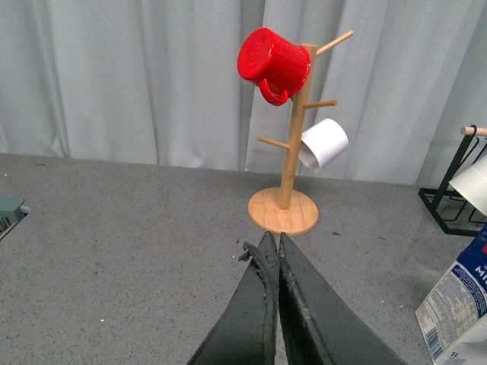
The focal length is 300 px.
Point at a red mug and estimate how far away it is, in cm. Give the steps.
Pixel: (272, 61)
Endpoints: (247, 38), (301, 88)
Apparent size = √((301 − 247)² + (88 − 38)²) = 74 px
True size ≈ 9.4 cm
Depth = focal length × true size ÷ apparent size = 300 × 9.4 ÷ 74 = 38.1 cm
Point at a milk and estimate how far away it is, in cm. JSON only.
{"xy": [455, 304], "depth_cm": 33.9}
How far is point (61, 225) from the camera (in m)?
0.509
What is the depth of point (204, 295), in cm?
41.3
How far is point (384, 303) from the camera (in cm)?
41.9
